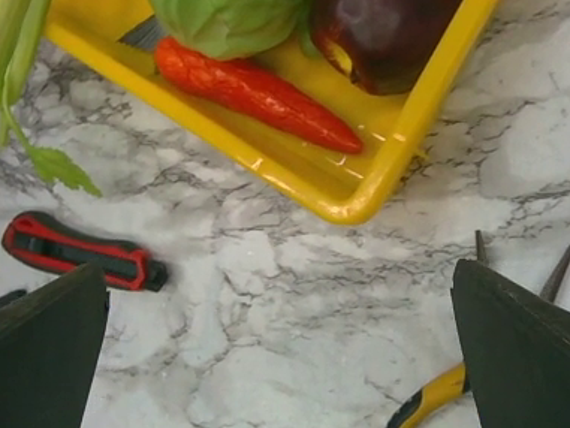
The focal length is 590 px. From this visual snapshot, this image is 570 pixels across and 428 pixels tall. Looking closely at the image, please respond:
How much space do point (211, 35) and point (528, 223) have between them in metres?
0.191

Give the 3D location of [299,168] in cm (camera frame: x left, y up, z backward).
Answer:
(-0.8, 2.4, -30.9)

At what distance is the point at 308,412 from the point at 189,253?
127mm

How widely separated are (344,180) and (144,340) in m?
0.182

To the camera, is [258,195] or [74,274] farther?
[258,195]

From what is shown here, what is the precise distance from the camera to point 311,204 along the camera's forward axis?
0.285 meters

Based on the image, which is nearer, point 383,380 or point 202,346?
point 383,380

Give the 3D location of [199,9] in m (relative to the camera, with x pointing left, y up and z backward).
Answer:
(0.043, 0.102, -0.292)

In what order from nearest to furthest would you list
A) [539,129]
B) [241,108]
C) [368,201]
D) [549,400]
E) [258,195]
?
[549,400]
[368,201]
[539,129]
[241,108]
[258,195]

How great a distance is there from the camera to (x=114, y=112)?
432 mm

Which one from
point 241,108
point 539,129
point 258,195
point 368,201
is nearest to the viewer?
point 368,201

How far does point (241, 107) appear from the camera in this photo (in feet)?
1.142

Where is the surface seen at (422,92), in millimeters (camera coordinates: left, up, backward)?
(-62, 55, -263)

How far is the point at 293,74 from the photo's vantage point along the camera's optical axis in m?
0.355

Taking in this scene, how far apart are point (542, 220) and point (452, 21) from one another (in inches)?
4.36

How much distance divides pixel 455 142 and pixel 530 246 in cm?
6.7

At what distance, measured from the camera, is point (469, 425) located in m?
0.303

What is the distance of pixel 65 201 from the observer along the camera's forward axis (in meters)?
0.449

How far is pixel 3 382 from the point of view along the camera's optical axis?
0.323ft

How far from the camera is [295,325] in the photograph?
35.3 centimetres

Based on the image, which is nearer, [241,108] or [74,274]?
[74,274]

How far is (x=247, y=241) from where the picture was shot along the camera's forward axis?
1.220 feet
